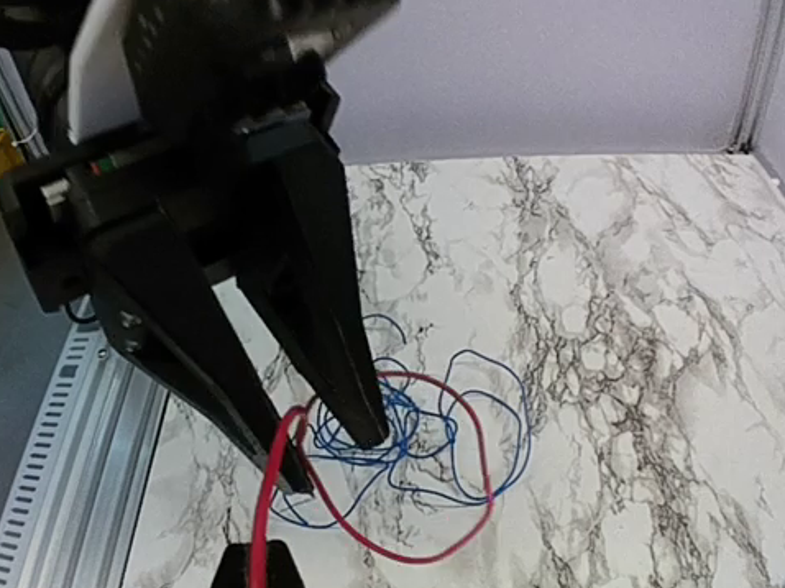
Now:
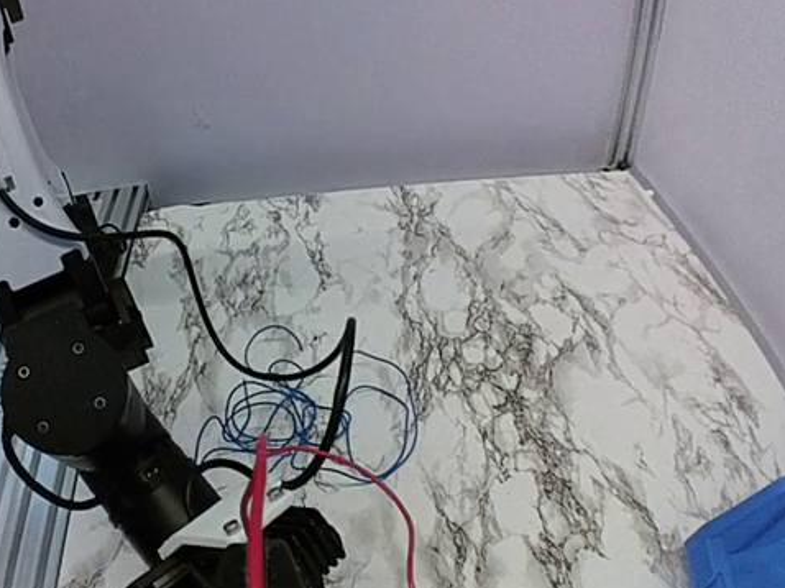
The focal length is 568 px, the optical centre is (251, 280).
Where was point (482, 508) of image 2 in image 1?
[591, 542]
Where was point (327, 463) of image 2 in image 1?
[428, 480]
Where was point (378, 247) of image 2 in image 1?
[491, 226]
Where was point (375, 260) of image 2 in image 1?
[488, 241]
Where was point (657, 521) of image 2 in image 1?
[770, 569]
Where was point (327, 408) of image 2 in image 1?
[431, 414]
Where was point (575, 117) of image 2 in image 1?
[700, 91]
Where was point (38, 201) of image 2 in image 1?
moved
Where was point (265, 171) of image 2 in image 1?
[366, 133]
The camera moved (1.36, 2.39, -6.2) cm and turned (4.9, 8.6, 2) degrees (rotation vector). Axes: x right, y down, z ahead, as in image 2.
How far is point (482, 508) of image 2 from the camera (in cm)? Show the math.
Match in image 1: (591, 542)
Lens distortion: too large to triangulate
Depth by eye ≈ 39.0 cm
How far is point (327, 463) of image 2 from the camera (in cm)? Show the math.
Match in image 1: (428, 480)
Lens distortion: too large to triangulate
Depth by eye ≈ 44.4 cm
